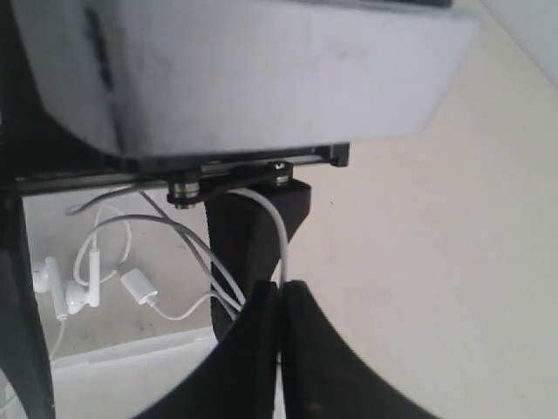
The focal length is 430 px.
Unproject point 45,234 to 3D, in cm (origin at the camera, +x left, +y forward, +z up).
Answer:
(12.0, 22.5, -2.2)

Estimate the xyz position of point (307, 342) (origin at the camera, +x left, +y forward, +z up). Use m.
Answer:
(-0.006, 0.084, -0.029)

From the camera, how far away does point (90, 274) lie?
8.53 inches

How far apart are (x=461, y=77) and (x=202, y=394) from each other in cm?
36.1

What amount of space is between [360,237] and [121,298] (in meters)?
0.136

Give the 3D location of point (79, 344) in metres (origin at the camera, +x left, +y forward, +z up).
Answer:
(0.091, 0.199, -0.070)

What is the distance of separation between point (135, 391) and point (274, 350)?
0.441 feet

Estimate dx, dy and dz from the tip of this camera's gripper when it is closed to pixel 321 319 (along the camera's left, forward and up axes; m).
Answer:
(-0.010, -0.027, 0.004)

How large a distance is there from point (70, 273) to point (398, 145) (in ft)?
0.728

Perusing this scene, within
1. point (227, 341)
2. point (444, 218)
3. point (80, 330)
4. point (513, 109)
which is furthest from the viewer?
point (513, 109)

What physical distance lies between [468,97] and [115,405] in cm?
32.3

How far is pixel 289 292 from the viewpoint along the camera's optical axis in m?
0.106

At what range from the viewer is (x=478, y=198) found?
0.949ft

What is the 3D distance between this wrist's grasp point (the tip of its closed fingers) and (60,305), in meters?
0.125

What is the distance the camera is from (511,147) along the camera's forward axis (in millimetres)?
323

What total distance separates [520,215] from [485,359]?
10.6 cm

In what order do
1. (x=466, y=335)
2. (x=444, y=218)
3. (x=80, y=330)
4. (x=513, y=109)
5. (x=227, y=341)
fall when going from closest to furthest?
(x=227, y=341)
(x=80, y=330)
(x=466, y=335)
(x=444, y=218)
(x=513, y=109)

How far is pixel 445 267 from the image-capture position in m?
0.256

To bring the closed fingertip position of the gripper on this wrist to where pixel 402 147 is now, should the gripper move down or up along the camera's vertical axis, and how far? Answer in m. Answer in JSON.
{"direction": "up", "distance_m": 0.064}

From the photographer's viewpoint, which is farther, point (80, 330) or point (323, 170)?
point (323, 170)

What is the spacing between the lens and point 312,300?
0.103m

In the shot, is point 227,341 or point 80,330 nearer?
point 227,341

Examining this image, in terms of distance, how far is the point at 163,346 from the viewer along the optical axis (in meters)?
0.204

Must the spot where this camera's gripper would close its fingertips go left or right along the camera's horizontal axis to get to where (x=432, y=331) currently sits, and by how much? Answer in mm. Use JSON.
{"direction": "right", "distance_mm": 83}

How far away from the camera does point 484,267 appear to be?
26.0 centimetres

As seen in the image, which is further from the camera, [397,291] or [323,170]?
[323,170]

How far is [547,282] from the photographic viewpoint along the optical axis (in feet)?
0.857
